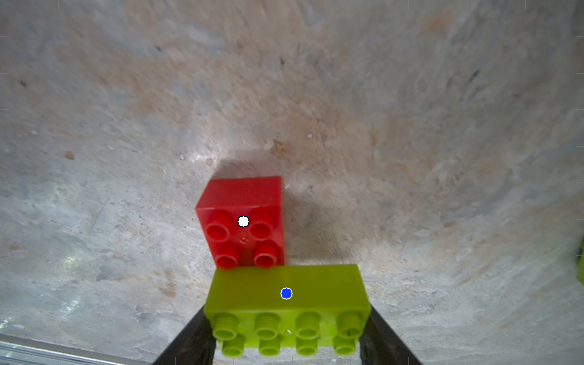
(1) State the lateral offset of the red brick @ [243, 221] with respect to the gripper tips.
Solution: left: 0.015 m
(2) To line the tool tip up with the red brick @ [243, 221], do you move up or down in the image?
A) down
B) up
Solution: B) up
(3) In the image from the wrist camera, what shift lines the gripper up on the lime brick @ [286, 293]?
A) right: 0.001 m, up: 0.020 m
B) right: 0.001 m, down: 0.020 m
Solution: A) right: 0.001 m, up: 0.020 m
